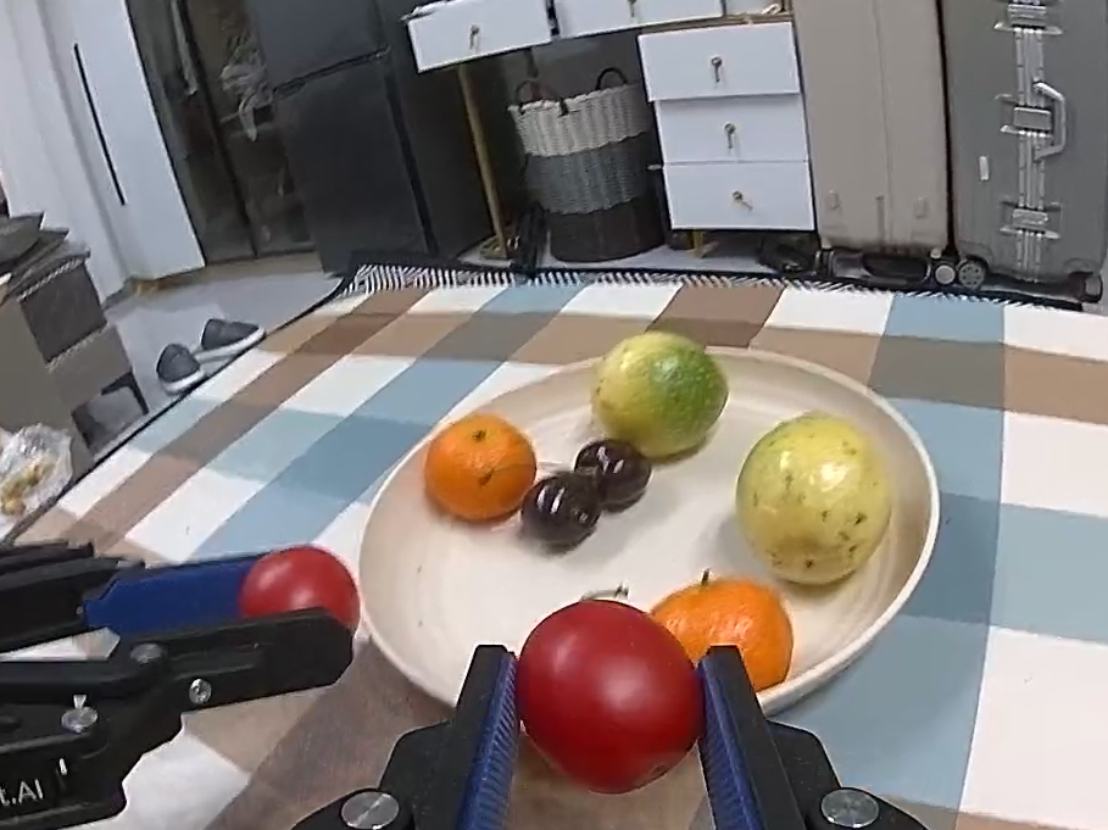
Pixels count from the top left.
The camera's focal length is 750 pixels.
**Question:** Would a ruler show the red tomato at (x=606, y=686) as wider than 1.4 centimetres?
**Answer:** yes

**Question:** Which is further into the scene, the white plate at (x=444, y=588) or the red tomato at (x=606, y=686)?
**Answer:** the white plate

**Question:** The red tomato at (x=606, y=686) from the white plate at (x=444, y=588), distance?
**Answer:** 16.3 centimetres

